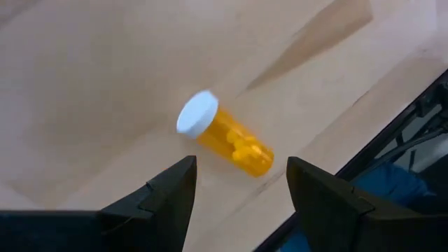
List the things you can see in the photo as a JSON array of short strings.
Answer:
["orange bottle with a white cap", "wooden surface", "black gripper fingers", "blue object at the lower right", "black object at the right edge"]
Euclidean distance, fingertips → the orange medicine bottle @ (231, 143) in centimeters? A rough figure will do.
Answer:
3cm.
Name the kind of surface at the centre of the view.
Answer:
A light wooden surface
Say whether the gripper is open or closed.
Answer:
Open
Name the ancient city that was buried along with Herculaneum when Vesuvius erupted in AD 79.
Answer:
Pompeii
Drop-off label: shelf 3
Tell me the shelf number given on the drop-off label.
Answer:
The drop-off label gives shelf 3.
